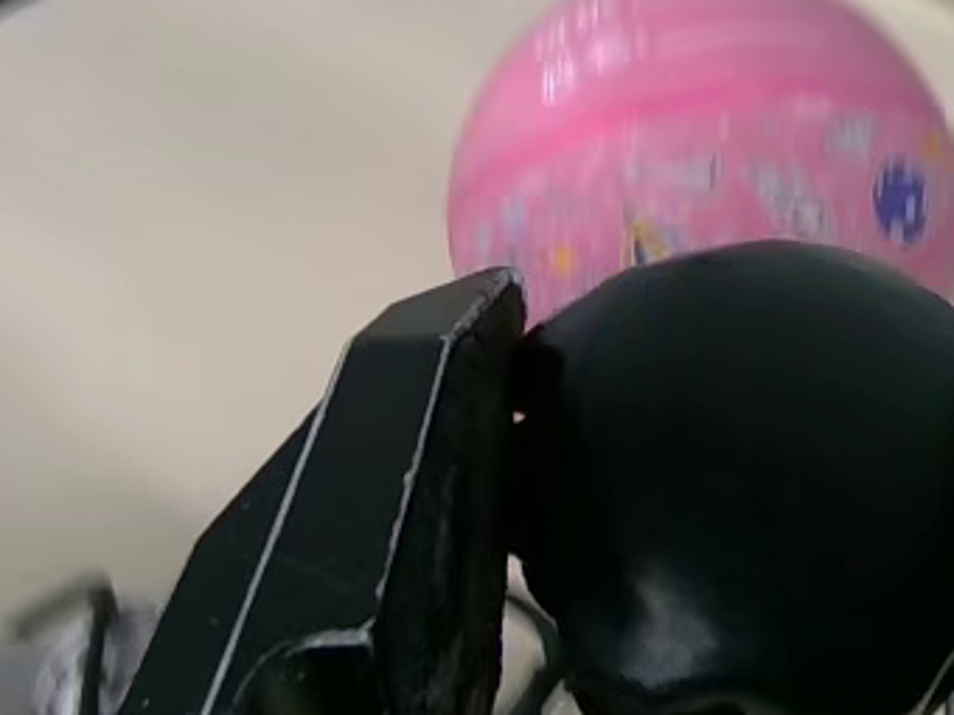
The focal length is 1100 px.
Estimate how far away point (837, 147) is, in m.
0.33
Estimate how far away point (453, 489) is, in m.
0.07
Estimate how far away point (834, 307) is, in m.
0.09
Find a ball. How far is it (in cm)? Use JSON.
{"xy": [688, 107], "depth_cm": 32.4}
